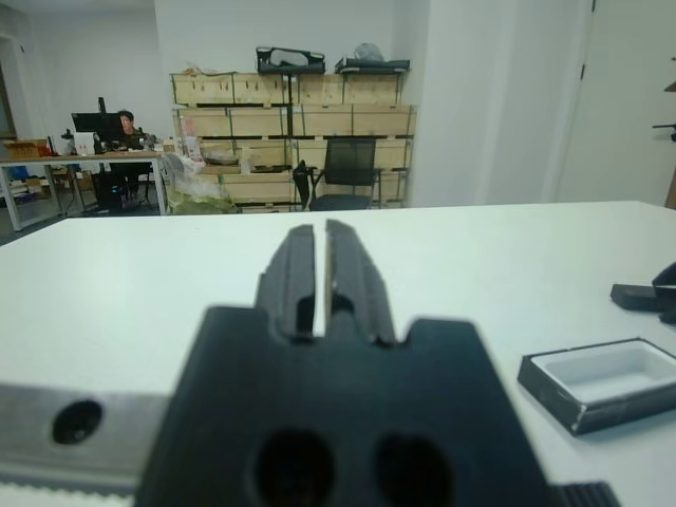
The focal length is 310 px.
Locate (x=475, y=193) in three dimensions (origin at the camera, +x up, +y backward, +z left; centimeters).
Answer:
(51.4, -259.1, -127.6)

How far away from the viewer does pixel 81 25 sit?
119.23 inches

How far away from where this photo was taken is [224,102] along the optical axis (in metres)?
2.421

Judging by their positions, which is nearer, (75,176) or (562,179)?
(562,179)

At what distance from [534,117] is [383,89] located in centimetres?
120.0

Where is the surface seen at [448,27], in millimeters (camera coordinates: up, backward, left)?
(1617, -2192, -894)

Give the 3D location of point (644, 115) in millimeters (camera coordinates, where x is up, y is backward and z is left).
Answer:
(916, -1948, -2109)

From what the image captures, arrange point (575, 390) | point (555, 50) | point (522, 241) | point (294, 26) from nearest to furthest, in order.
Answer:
point (575, 390) < point (522, 241) < point (555, 50) < point (294, 26)

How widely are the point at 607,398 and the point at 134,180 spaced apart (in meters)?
3.593

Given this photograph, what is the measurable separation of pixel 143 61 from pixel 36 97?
48.38 inches

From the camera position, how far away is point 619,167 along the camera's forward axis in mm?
2129

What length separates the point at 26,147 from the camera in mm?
2568

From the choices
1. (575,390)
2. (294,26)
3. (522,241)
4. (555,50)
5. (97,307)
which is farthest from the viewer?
(294,26)

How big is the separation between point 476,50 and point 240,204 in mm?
2061

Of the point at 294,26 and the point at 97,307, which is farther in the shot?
the point at 294,26

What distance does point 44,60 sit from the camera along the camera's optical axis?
10.198ft

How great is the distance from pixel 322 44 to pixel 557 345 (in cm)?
323.7

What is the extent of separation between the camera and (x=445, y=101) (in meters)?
2.338

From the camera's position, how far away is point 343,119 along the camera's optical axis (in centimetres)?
235.5

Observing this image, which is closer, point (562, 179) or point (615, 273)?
point (615, 273)

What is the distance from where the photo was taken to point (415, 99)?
239.9 cm

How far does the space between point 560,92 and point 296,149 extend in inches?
81.98

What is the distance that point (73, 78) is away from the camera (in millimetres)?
3187
